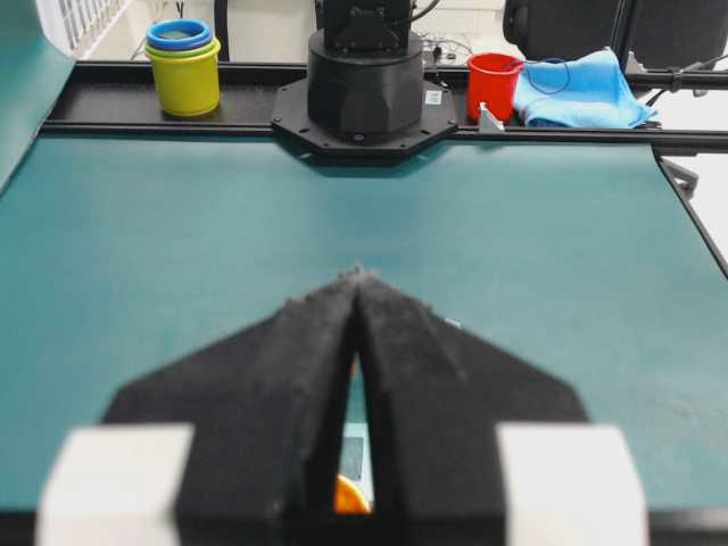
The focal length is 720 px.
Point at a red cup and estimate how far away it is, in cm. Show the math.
Pixel: (494, 84)
Opposite edges: (468, 86), (514, 88)
Span in the image = √((514 - 468)² + (88 - 86)²) = 46 px
Physical span ≈ 4.7 cm
Distance = focal length × physical span / span in the image = 720 × 4.7 / 46 = 73.6 cm
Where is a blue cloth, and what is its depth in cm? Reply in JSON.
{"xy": [579, 91], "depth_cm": 78.6}
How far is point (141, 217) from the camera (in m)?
0.605
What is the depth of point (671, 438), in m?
0.411
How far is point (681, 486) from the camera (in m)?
0.383
